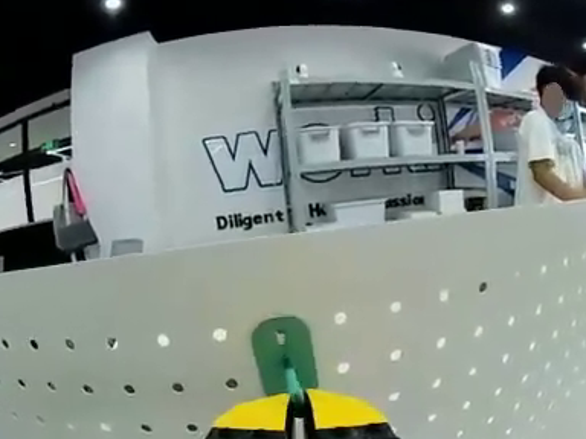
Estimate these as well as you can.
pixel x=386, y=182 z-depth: 104 inches
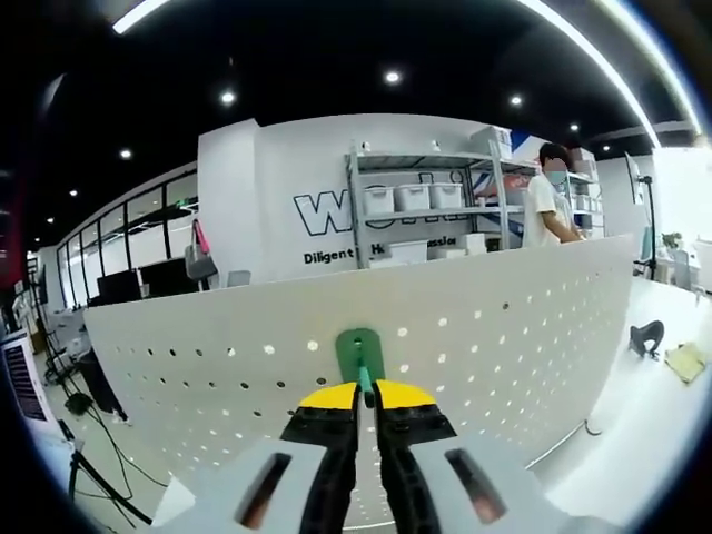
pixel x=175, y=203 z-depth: 101 inches
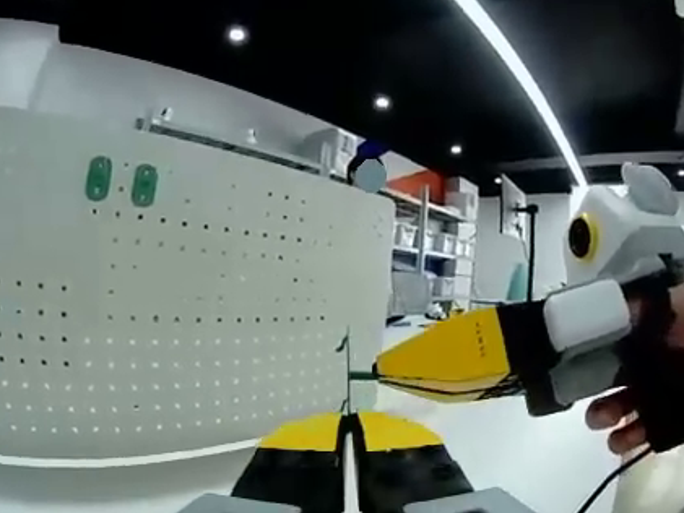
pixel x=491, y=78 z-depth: 114 inches
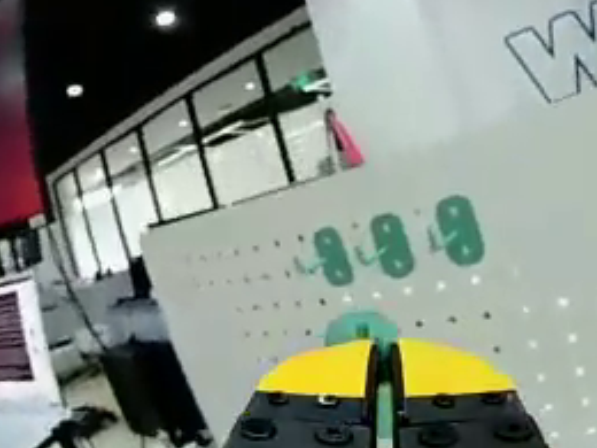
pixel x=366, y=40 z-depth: 104 inches
